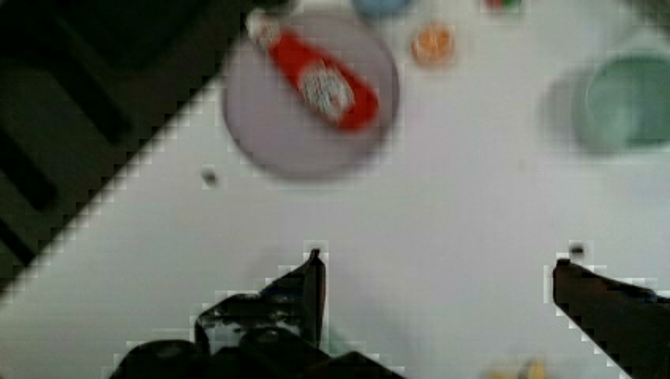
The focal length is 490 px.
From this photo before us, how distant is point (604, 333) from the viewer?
0.461 ft

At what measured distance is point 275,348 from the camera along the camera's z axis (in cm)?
9.8

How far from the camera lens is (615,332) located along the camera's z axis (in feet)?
0.444

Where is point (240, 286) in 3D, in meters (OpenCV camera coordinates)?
(-0.135, 0.136, 0.649)

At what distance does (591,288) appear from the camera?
0.487 feet

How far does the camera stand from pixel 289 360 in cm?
9.4

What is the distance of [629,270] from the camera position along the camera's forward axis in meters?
0.651

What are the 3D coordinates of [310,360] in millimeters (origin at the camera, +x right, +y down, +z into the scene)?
(-6, 34, 94)

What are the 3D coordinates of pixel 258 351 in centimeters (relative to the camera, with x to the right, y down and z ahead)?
(-1.7, 3.4, 9.8)

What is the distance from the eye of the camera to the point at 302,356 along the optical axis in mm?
96

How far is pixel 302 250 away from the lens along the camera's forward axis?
659mm

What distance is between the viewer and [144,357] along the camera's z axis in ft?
0.311
